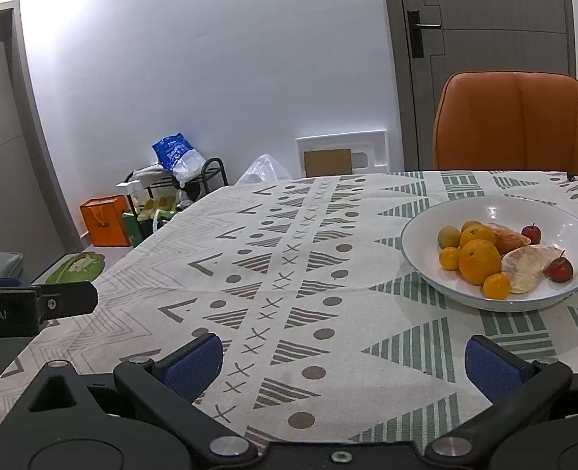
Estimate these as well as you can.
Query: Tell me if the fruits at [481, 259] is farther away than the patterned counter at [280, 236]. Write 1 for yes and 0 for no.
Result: 0
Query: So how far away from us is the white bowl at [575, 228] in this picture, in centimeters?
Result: The depth is 31.7 centimeters.
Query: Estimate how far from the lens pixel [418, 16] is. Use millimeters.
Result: Its depth is about 1452 millimeters.
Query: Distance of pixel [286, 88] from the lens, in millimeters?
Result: Maybe 1828 millimeters.
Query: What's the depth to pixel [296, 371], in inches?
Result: 11.4 inches, roughly.
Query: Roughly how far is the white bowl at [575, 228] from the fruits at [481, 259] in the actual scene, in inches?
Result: My estimate is 5.2 inches.
